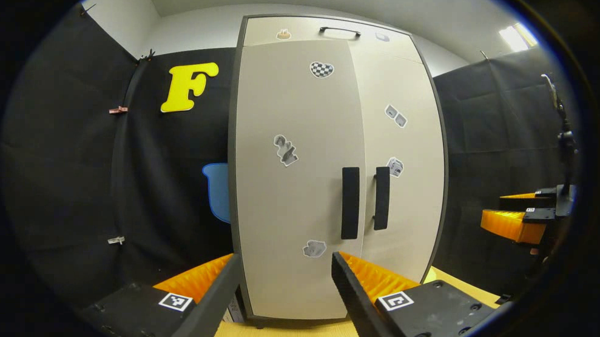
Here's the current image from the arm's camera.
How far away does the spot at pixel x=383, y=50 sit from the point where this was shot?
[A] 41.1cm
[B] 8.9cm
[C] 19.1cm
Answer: [A]
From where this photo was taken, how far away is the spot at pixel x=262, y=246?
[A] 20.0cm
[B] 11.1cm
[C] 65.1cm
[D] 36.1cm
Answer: [D]
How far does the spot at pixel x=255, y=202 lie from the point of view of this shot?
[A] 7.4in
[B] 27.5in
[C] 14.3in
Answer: [C]
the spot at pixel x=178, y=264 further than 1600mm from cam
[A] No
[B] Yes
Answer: [A]
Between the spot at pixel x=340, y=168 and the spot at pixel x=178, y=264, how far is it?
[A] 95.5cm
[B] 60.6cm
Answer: [A]
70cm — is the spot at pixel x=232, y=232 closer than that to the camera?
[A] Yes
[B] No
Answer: [A]
